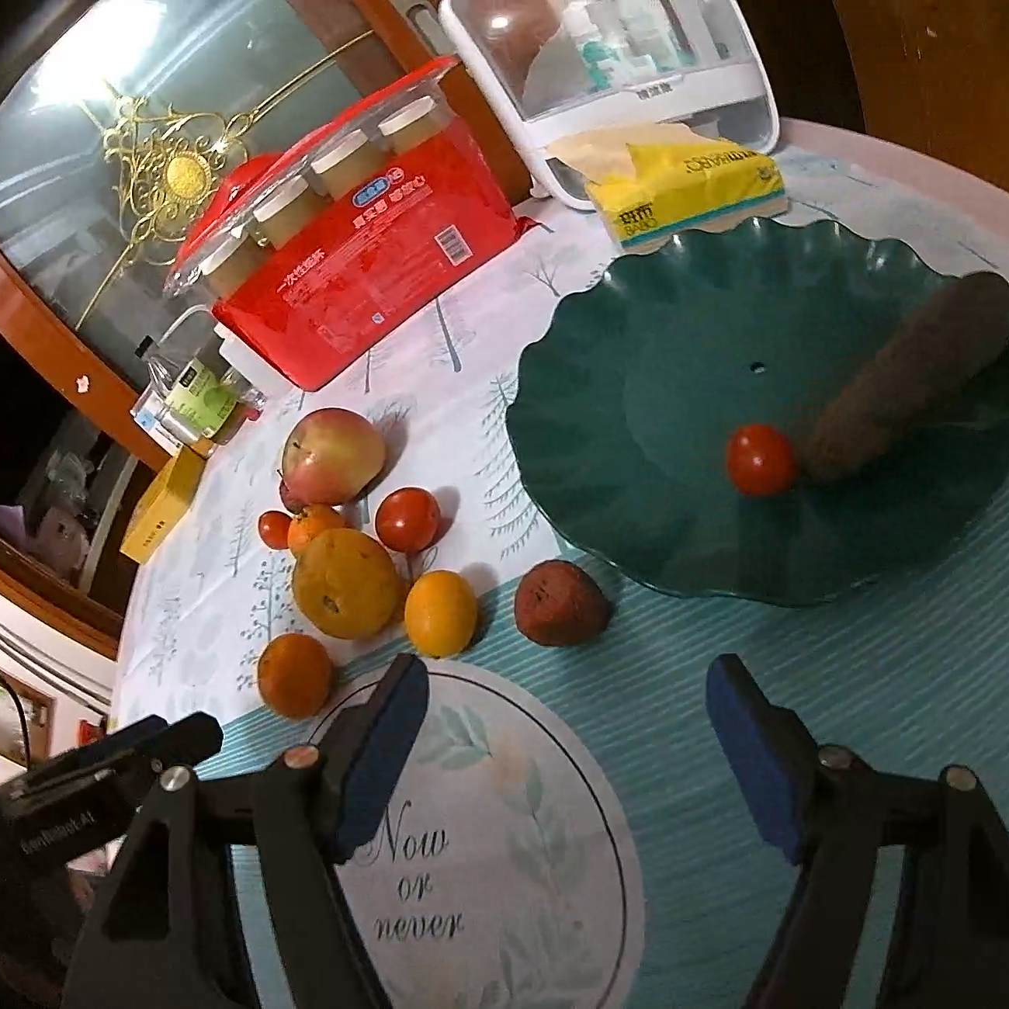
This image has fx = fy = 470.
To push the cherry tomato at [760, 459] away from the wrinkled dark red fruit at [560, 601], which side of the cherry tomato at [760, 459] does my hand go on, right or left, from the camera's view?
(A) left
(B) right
(A) left
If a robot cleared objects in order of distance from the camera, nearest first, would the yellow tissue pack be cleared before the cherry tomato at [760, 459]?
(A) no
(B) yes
(A) no
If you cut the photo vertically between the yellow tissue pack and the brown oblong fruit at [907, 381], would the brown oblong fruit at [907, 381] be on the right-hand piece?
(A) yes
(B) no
(A) yes
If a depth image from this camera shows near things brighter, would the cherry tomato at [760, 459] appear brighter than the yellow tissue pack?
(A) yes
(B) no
(A) yes
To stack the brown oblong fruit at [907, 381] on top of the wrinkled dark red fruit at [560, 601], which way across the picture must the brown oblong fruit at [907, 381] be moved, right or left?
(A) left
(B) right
(A) left
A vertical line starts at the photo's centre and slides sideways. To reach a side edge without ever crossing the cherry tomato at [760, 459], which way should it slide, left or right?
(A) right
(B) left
(B) left
